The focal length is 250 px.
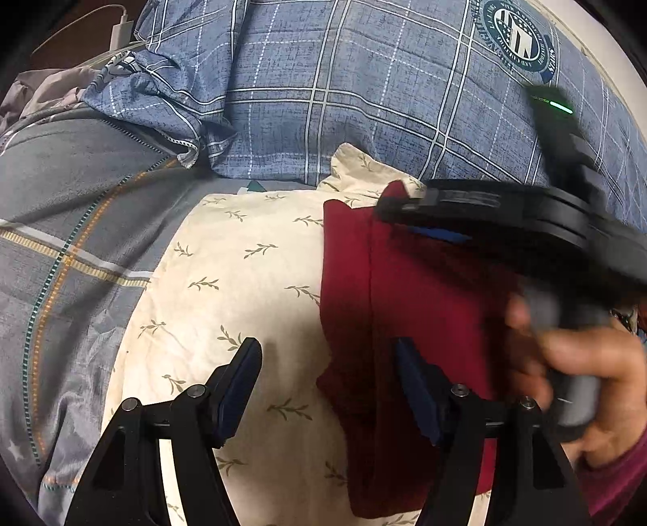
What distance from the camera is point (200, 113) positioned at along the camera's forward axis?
0.683ft

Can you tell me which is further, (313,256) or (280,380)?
(313,256)

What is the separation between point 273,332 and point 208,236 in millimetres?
110

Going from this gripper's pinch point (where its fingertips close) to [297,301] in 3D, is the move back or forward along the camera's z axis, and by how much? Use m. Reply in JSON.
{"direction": "forward", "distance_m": 0.031}

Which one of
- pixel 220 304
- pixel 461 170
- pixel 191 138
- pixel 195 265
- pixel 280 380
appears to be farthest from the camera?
pixel 461 170

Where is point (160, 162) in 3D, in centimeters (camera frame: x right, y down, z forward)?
(-17.5, -12.0, 20.1)

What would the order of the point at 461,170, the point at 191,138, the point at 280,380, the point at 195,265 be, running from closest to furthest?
1. the point at 280,380
2. the point at 195,265
3. the point at 191,138
4. the point at 461,170

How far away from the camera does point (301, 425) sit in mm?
118

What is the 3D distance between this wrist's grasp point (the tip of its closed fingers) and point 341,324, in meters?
0.018

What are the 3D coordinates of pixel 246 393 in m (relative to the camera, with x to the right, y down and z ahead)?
(-0.033, 0.049, 0.093)

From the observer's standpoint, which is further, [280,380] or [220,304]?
[220,304]

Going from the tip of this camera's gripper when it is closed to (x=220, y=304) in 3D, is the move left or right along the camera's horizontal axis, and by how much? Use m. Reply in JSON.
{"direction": "left", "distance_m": 0.070}

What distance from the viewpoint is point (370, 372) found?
0.415 feet

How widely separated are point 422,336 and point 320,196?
167 mm

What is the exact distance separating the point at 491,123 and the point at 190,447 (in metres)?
0.376

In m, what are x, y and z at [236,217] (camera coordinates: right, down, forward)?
(-0.079, -0.053, 0.208)

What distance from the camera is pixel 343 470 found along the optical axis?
0.105 metres

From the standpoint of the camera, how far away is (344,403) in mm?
121

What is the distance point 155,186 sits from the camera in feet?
0.642

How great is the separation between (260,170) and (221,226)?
0.117 metres

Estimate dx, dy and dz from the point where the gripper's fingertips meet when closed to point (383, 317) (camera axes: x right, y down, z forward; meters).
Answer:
(0.033, -0.011, 0.008)

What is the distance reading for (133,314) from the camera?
0.473 ft

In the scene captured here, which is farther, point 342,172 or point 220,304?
point 342,172

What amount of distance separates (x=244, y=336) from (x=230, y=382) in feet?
0.206

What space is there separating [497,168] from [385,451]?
12.88 inches

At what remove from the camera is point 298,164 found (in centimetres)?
28.0

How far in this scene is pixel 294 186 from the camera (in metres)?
0.285
